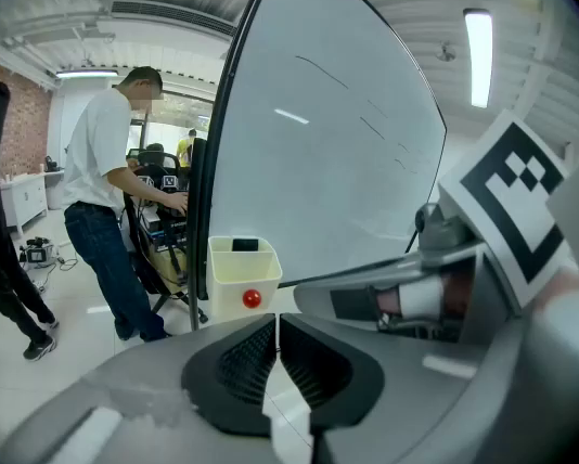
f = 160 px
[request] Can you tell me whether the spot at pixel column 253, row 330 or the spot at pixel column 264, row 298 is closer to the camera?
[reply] The spot at pixel column 253, row 330
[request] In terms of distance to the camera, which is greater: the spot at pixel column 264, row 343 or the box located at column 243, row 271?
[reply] The box located at column 243, row 271
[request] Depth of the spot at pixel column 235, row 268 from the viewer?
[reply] 308 millimeters
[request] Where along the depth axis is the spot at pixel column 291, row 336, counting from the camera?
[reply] 90 millimeters
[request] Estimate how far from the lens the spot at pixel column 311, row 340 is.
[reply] 73 millimeters
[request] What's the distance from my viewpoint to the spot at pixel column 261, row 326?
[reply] 83 millimeters
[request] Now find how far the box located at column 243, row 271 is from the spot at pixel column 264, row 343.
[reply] 247 millimeters
